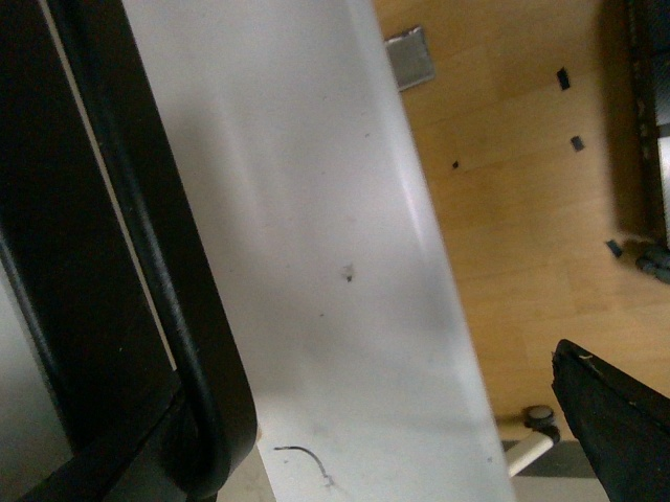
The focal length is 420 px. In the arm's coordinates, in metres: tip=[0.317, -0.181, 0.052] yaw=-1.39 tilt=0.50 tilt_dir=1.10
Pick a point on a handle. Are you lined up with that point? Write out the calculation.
Handle: at (200, 419)
Spot straight below the gripper: (502, 184)
Error right in the image ≈ -0.025 m
Error up in the image ≈ -0.008 m
Image right, in the arm's axes = (cos(yaw), sin(yaw)) = (cos(-1.39), sin(-1.39)) = (0.180, -0.984)
Image up, in the arm's axes = (-sin(yaw), cos(yaw)) = (0.984, 0.180)
Move = error right · image right + error up · image up = -0.025 · (0.180, -0.984) + (-0.008) · (0.984, 0.180) = (-0.012, 0.023) m
New position = tip + move = (0.317, -0.181) + (-0.012, 0.023) = (0.305, -0.158) m
Length of the move = √((-0.012)² + 0.023²) = 0.026 m
Lined up (within 0.02 m)? 0.026 ≥ 0.02, so no
